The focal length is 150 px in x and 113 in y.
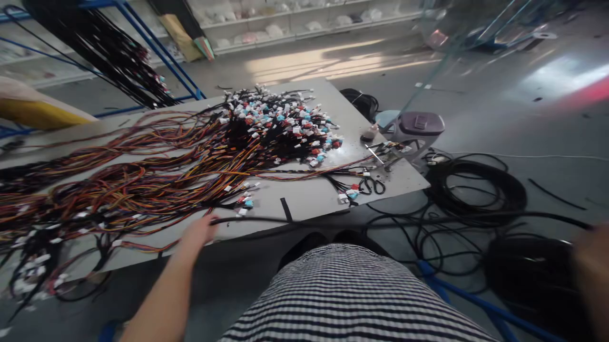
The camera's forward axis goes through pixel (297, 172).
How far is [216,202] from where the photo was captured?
25.76 inches

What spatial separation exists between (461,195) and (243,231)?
1.807 meters

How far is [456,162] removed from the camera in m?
1.408

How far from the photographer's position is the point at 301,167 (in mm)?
710

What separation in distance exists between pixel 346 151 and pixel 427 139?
36.70 inches

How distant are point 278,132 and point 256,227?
21.96 inches

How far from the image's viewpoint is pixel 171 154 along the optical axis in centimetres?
78.5

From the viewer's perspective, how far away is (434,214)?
1271 mm

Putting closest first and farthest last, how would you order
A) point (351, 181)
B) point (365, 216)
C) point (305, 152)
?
point (351, 181)
point (305, 152)
point (365, 216)

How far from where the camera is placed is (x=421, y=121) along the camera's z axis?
3.704 ft

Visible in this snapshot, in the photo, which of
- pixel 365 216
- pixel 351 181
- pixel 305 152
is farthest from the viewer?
pixel 365 216

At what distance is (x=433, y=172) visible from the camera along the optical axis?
56.09 inches

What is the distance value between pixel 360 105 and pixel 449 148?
1100 millimetres

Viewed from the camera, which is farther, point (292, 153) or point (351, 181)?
point (292, 153)

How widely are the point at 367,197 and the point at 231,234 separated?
596 millimetres

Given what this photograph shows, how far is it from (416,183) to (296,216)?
21.08 inches

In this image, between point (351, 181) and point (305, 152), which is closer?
point (351, 181)

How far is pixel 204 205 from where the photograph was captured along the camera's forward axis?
0.647m

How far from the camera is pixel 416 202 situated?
1.324 metres

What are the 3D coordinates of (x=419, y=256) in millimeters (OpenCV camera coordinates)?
(927, 844, 1137)

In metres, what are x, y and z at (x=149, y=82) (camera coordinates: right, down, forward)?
(-1.268, -1.024, 1.287)

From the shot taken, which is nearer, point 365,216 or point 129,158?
point 129,158

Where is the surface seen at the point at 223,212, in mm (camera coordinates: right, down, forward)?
(-313, 221, 632)
